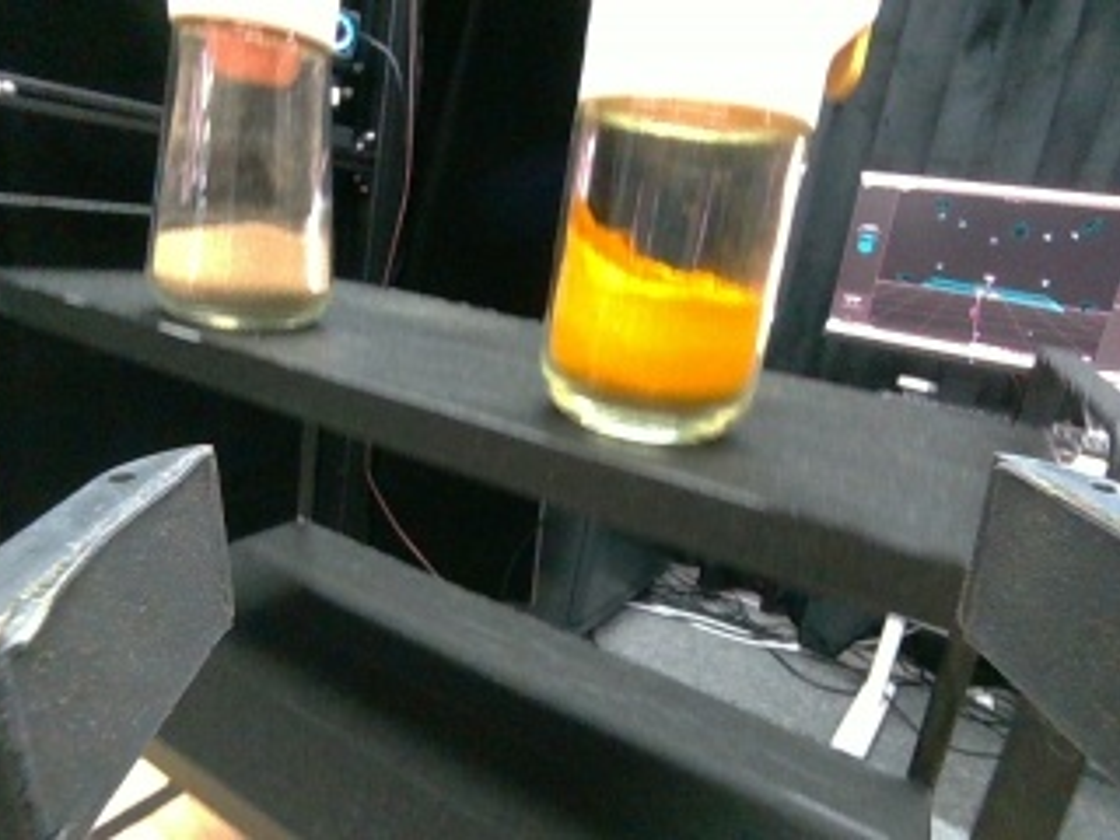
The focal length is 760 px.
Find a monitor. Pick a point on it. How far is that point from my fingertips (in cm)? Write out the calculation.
Where the fingertips would meet: pixel (584, 464), depth ≈ 11.2 cm
Monitor: pixel (992, 271), depth ≈ 174.3 cm
Ahead = object depth - fingertip depth = 174.3 - 11.2 = 163.1 cm
Right of the fingertips ≈ 107.0 cm
Down from the fingertips ≈ -34.8 cm
Total distance = √(ahead² + right² + down²) = √(163.1² + 107.0² + (-34.8)²) = 198.1 cm
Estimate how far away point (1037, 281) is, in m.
1.696
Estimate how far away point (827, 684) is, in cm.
213.4
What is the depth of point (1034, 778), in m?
0.180
